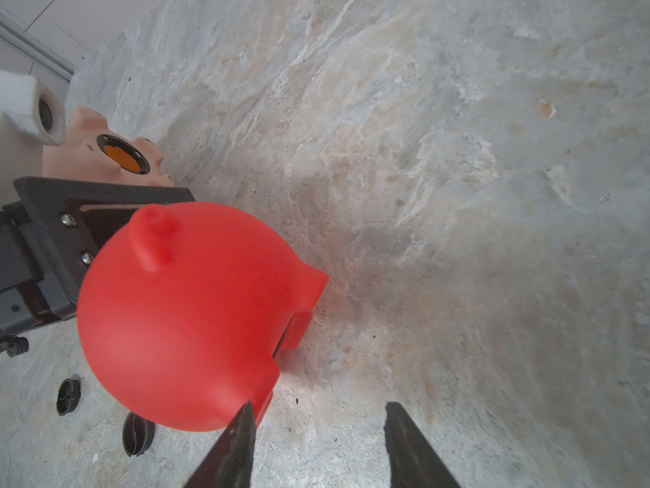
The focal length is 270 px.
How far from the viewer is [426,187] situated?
17.8 cm

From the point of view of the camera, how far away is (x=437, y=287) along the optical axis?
15.9 centimetres

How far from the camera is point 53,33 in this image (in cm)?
56.7

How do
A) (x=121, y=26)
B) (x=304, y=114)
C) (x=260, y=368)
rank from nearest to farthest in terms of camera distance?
(x=260, y=368)
(x=304, y=114)
(x=121, y=26)

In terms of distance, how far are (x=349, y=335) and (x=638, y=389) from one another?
131mm

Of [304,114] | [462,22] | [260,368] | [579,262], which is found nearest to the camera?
[260,368]

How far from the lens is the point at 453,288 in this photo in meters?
0.15

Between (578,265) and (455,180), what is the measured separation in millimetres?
72

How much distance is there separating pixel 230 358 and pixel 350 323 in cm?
9.2

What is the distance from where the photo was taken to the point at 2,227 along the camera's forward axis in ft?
0.44

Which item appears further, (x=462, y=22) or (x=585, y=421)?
(x=462, y=22)

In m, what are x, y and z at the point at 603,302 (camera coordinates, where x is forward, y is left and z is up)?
(0.127, -0.127, -0.025)

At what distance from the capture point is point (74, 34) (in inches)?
22.13

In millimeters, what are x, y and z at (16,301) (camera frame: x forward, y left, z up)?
(136, 159, -27)

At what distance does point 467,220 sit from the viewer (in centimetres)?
16.2

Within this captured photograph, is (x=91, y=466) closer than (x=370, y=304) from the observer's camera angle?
No

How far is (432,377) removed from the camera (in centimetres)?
14.8

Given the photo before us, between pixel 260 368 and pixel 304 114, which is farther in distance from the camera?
pixel 304 114

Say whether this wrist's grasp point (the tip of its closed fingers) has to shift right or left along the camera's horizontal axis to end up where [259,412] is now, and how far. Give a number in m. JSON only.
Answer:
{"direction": "left", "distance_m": 0.025}

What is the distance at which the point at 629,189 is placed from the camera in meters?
0.13

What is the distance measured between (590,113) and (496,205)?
2.41 inches

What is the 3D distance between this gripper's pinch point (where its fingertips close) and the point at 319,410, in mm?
89

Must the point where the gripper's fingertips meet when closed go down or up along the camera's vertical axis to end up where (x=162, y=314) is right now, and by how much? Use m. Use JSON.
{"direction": "up", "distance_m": 0.031}

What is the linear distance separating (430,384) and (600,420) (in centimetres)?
6.8

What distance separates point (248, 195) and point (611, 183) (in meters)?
0.24

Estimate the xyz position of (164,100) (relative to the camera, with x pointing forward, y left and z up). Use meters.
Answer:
(0.373, 0.216, 0.178)

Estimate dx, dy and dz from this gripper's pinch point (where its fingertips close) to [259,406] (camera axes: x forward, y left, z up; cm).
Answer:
(1.3, 2.5, -0.5)
